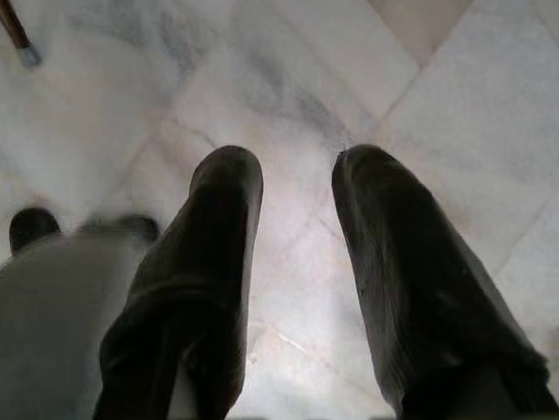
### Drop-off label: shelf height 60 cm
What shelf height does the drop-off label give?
The label gives a shelf height of 60 cm.

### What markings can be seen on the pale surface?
It has grey, marble-like streaks and thin diagonal lines between the tiles.

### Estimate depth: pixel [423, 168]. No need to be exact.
67 cm.

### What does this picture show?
Two dark gripper fingers reach out over a pale tiled floor, with a grey shape and two dark rounded tips at the lower left and part of a brown stick at the top left.

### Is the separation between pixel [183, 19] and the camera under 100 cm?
Yes.

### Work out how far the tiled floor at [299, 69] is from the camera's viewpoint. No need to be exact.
64 cm.

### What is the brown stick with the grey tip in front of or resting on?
The pale floor

